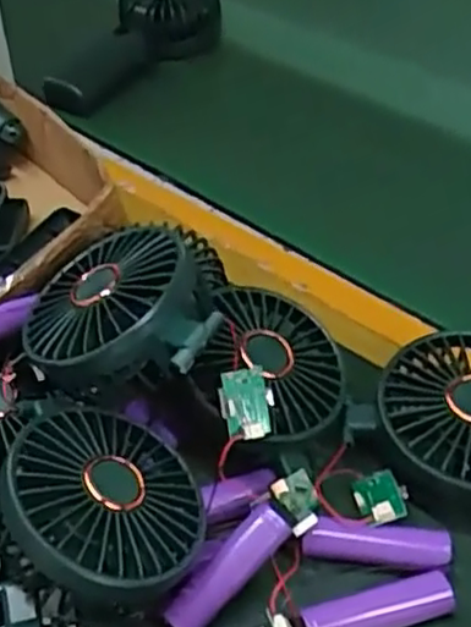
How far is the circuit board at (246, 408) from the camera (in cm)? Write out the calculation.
Opposite edges: (246, 368), (246, 440)
Physical size ≈ 3.2 cm
Size in the image = 440 − 368 = 72 px
Focal length ≈ 800 px
Distance = focal length × physical size / size in the image = 800 × 3.2 / 72 = 35.6 cm
